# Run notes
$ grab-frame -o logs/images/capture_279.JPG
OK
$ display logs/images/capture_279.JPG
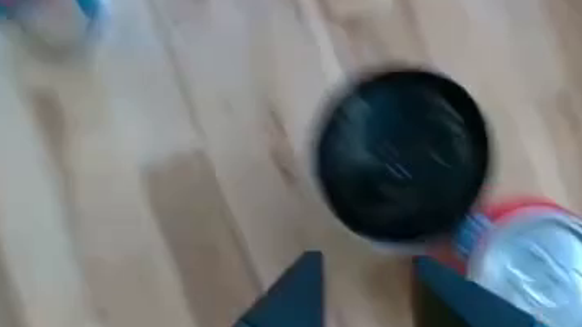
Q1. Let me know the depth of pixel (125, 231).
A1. around 31.4 centimeters

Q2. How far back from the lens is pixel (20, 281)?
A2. around 31.3 centimeters

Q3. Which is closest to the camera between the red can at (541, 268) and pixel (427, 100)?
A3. pixel (427, 100)

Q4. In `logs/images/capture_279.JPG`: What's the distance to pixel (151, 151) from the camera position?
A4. around 31.9 centimeters

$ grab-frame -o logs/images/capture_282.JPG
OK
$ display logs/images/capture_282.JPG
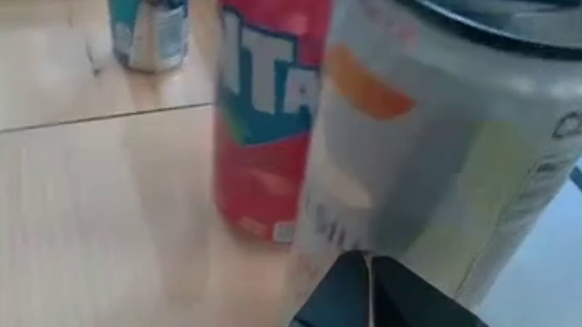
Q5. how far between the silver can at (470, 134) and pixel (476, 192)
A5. around 1.4 centimeters

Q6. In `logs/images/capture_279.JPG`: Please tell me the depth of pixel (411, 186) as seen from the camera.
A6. around 15.6 centimeters

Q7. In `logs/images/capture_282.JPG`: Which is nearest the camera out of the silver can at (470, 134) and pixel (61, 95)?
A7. the silver can at (470, 134)

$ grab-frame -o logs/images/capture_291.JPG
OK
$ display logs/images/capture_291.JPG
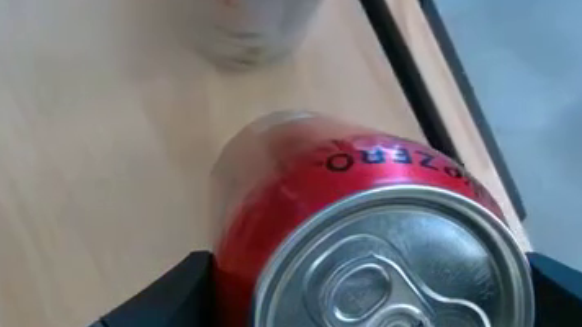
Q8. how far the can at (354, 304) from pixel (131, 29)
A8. around 17.6 centimeters

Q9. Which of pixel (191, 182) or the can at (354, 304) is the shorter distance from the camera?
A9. the can at (354, 304)

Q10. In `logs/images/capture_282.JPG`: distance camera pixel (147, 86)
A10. around 38.3 centimeters

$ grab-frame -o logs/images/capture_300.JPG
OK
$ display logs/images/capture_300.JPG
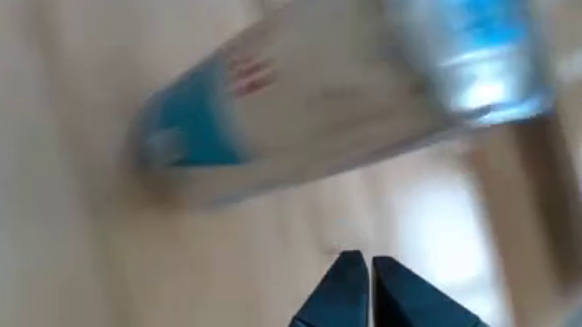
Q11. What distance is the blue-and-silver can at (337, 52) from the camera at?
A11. around 12.3 centimeters

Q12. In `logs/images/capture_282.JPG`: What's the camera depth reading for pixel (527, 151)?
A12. around 9.1 centimeters

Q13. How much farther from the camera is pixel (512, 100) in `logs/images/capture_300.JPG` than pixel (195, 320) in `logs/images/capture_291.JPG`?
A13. 3.6 centimeters

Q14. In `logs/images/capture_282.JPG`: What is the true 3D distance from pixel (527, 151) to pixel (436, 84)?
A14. around 2.1 centimeters

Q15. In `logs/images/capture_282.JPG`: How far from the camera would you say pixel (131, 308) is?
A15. around 21.3 centimeters

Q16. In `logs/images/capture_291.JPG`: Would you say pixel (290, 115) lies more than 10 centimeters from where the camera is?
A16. yes

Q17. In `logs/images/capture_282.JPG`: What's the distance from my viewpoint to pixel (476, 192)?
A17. around 10.0 centimeters

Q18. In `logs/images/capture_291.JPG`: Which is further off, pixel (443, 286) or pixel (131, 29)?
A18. pixel (131, 29)

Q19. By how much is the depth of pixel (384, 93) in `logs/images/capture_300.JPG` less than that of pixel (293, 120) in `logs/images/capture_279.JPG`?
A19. 19.9 centimeters

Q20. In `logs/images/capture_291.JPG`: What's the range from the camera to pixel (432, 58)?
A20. around 28.2 centimeters

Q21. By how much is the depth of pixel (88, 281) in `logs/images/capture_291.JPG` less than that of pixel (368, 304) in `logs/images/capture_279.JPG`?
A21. 8.6 centimeters

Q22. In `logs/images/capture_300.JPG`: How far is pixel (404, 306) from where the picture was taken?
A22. around 7.8 centimeters

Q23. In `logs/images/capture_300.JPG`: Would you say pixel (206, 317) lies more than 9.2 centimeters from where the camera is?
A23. yes

